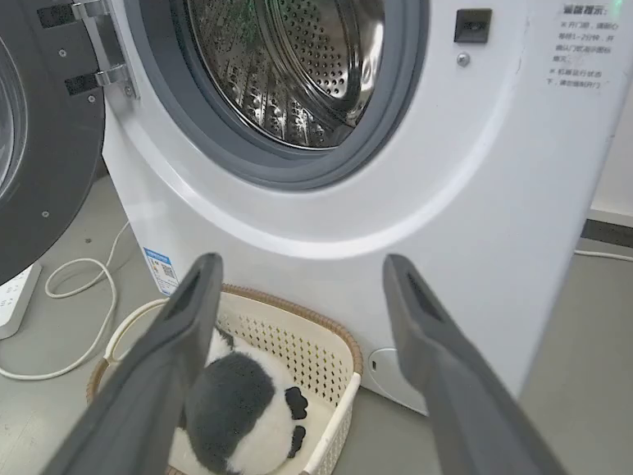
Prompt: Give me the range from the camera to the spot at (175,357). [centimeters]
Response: 8.6 cm.

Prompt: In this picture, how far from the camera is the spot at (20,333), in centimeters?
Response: 76.4 cm.

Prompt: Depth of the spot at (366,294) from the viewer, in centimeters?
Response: 46.1 cm.

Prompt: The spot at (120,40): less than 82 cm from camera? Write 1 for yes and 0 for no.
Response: 1

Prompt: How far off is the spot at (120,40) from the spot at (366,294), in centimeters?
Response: 42.3 cm.

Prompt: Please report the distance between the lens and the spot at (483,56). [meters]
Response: 0.308 m.

